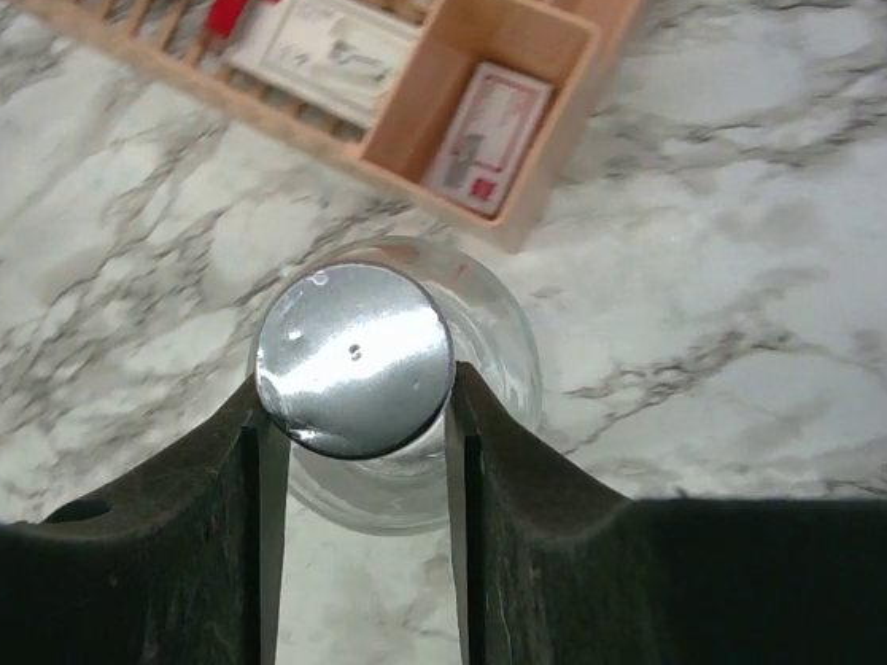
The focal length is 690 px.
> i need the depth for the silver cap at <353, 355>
about 111 mm
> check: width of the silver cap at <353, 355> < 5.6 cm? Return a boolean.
true
